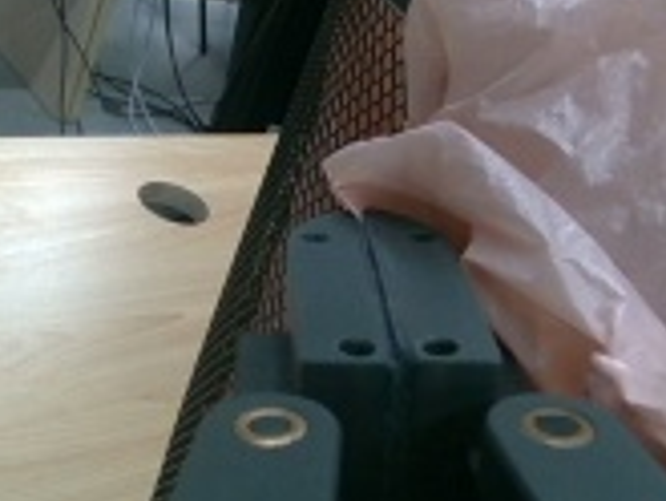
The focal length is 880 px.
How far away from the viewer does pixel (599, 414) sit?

3.0 in.

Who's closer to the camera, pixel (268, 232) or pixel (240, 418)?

Looks like pixel (240, 418).

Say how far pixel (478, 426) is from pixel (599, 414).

Around 0.4 in.

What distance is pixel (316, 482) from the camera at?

It's 2.5 in away.

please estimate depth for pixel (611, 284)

3.8 in or so.

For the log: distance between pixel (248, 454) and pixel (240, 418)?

approx 0.2 in

